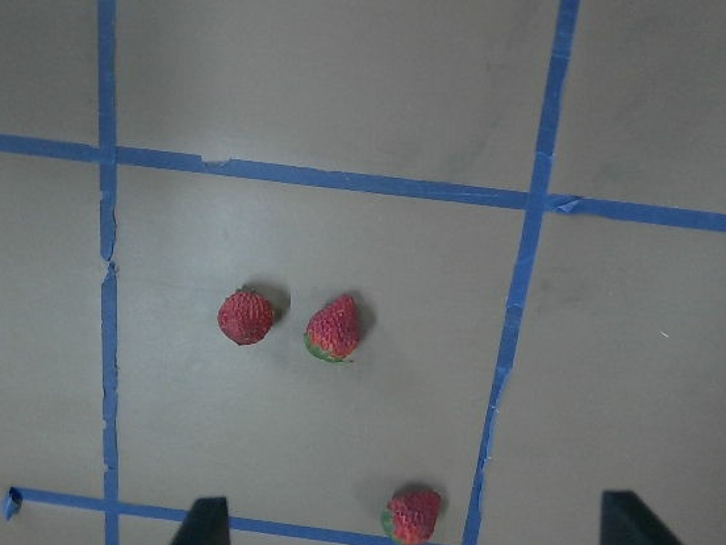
From the viewpoint of this photo, the point at <304, 217> is 350 mm away.
The depth at the point at <459, 510> is 395 mm.
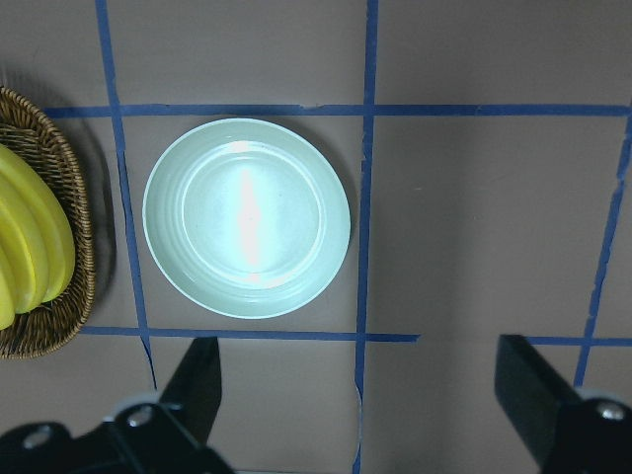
From the viewpoint of this photo, the point at <105, 429> is 97 mm away.
The depth at the point at <592, 30> is 396 mm.
